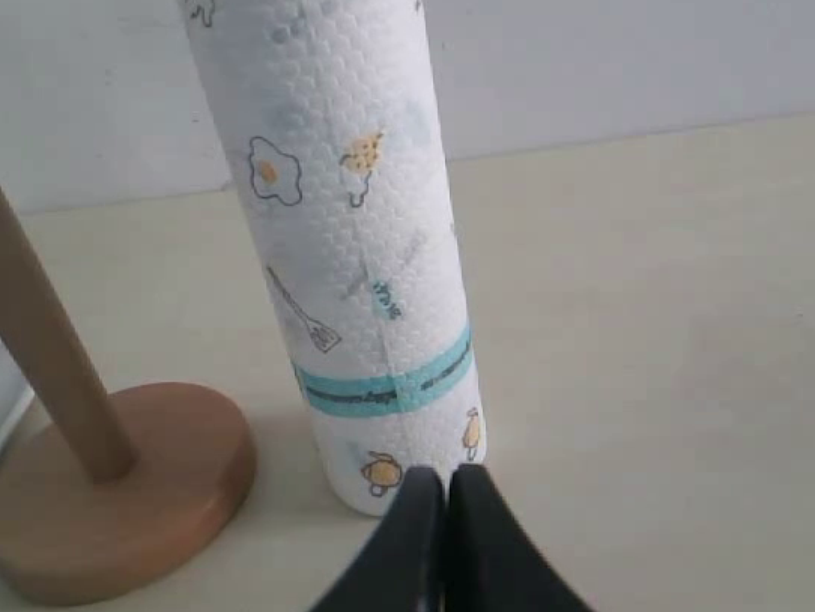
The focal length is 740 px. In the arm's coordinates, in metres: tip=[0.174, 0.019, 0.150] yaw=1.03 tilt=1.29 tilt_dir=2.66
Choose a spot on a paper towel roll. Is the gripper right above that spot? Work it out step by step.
Paper towel roll: at (319, 84)
Going straight down, the gripper lands: below the image
Offset right in the image ≈ -0.039 m
Offset up in the image ≈ 0.158 m
Image right, in the arm's axes = (cos(yaw), sin(yaw)) = (cos(1.03), sin(1.03)) = (0.515, 0.857)
Image up, in the arm's axes = (-sin(yaw), cos(yaw)) = (-0.857, 0.515)
Move = offset right × image right + offset up × image up = -0.039 × (0.515, 0.857) + 0.158 × (-0.857, 0.515) = (-0.155, 0.048) m
Goal = tip + move = (0.174, 0.019) + (-0.155, 0.048) = (0.019, 0.067) m
Distance to move = √((-0.155)² + 0.048²) = 0.162 m
Lined up (within 0.02 m)? 0.162 ≥ 0.02, so no
